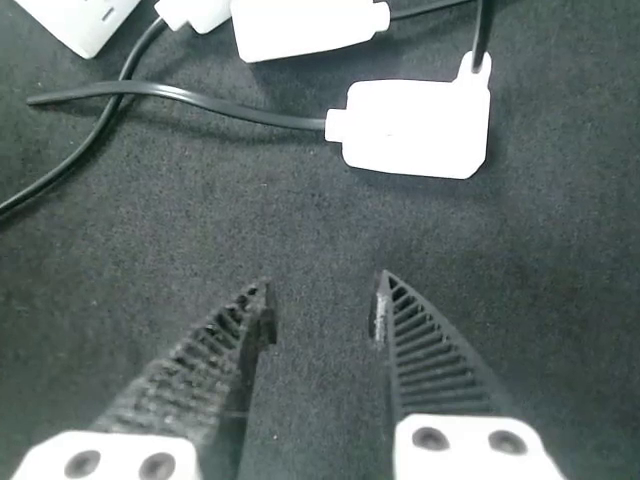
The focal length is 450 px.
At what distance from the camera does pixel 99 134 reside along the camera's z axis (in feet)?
0.607

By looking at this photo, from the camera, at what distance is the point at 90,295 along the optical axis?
18.0cm

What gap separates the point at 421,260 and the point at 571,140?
0.070m

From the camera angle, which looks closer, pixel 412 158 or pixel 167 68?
pixel 412 158

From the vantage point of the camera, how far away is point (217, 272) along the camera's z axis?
17.6 centimetres

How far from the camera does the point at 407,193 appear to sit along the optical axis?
17.1 centimetres

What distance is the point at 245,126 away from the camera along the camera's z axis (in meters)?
0.181

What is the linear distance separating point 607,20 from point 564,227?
0.265 ft

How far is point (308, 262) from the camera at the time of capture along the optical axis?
0.566 ft

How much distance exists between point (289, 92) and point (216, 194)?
0.050 m

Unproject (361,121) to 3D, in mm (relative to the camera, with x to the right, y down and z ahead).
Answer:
(17, -39, 159)

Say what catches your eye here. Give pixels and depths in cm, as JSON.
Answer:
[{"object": "white block", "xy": [415, 124], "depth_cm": 15.4}]

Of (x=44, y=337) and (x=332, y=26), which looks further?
(x=44, y=337)

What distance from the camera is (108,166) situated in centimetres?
18.5

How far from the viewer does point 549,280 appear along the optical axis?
163mm

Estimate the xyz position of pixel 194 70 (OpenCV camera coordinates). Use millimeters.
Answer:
(-49, -66, 185)

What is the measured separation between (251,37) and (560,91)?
115mm
